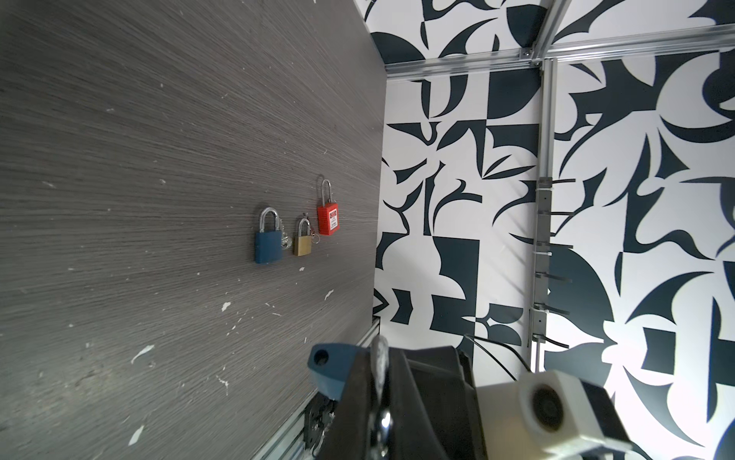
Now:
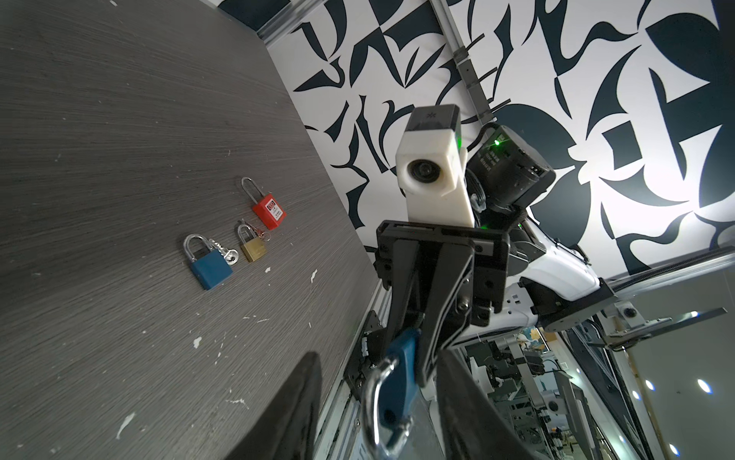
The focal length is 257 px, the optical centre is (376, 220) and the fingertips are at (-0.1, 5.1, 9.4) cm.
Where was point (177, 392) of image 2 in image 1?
[189, 345]
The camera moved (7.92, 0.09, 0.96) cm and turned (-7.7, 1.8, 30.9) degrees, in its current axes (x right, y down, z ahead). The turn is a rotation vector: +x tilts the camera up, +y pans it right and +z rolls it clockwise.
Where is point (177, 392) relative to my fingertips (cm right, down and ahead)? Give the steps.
Same point in image 1: (189, 345)
Lens distortion: small
Corrected for the turn = (189, 345) rotated by (7.7, -1.8, -30.9) degrees = (269, 382)
Disparity in x = 269 − 177 = 92 px
Pixels from centre = 269 − 376 = -107 px
Depth = (focal length × move right − pixels from centre × move ahead) / disparity = (257 × 7.92 − (-107) × 0.96) / 92 = (2035.44 − (-102.72)) / 92 = 2138.16 / 92 = 23.2 cm
Right of the camera ≈ -18.0 cm
Down from the camera ≈ 14.5 cm
Offset = (right, down, depth) − fingertips = (-18.0, 14.5, 23.2) − (-0.1, 5.1, 9.4) = (-17.9, 9.4, 13.8) cm
Would the fingertips close on that exact spot? no
